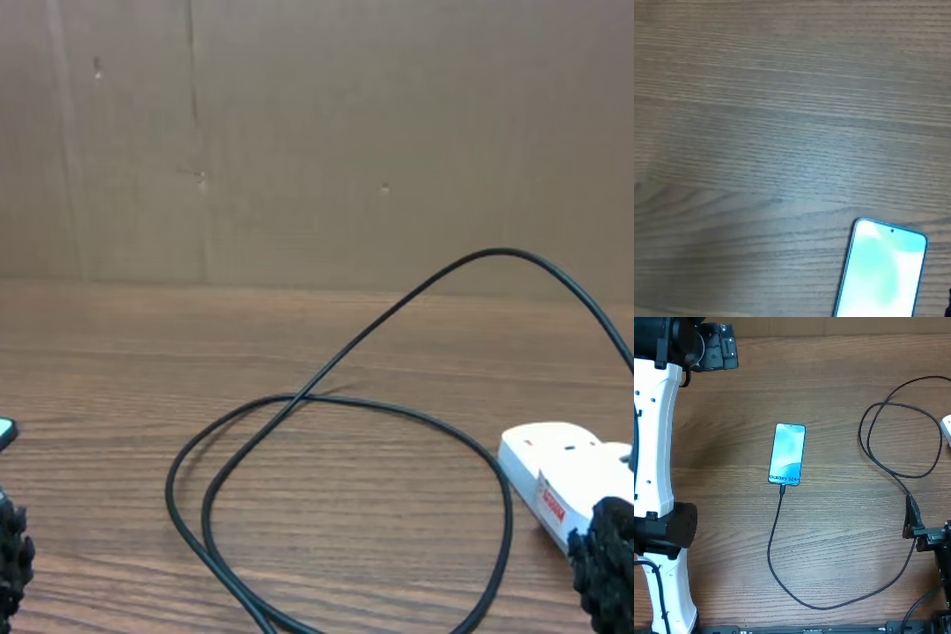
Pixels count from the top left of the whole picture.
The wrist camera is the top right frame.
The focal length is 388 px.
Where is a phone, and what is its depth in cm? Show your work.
Location: (874, 297)
Opposite edges: (837, 295), (913, 310)
Apparent size = sqrt((913 - 837)^2 + (310 - 295)^2) = 77 px
Physical size: about 7.6 cm
Depth = focal length * physical size / apparent size = 388 * 7.6 / 77 = 38.3 cm
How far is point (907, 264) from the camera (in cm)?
38.2
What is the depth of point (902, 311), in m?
0.377
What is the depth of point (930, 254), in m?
0.393
